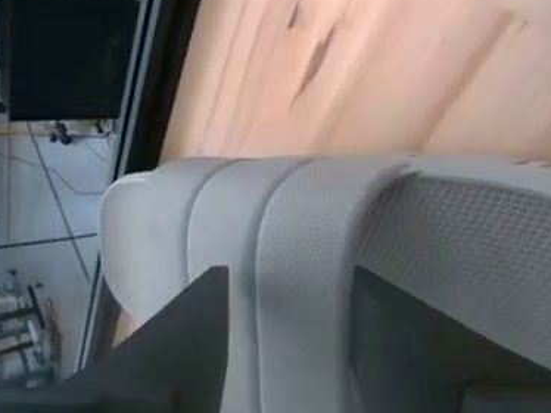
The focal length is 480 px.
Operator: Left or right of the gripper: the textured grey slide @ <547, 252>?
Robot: right
